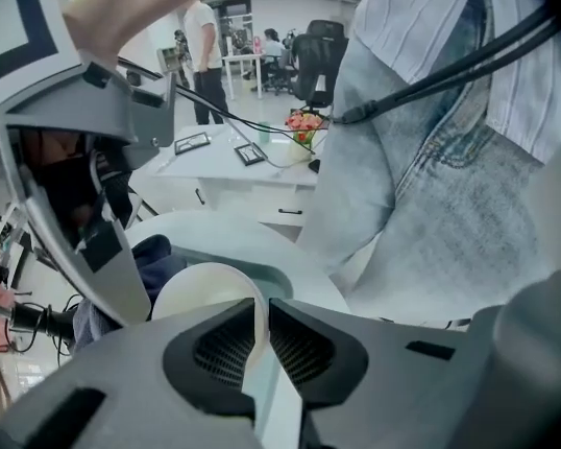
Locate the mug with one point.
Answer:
(202, 288)

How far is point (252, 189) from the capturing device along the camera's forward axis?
74.8 centimetres

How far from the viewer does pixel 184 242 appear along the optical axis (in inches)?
8.12

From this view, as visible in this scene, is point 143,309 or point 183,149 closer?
point 143,309

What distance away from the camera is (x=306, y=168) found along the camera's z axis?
2.292 feet

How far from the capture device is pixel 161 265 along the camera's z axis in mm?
111

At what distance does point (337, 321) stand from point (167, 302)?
0.125 metres

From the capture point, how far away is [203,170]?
2.145 ft

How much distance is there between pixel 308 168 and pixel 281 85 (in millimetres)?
3043

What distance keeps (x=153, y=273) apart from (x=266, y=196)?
0.719 meters

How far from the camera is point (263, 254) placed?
20.6cm

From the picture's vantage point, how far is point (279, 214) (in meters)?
0.907

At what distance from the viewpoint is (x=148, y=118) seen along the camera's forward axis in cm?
6.7

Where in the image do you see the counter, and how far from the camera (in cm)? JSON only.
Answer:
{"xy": [232, 237], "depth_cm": 21.6}

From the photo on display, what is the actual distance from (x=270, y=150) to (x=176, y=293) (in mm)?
762

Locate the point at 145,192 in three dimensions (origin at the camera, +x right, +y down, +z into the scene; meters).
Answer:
(-1.214, -0.291, 1.116)

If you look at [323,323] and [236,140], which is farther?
[236,140]

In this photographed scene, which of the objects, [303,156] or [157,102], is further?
[303,156]

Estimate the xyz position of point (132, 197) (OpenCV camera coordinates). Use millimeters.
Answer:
(-651, -119, 523)
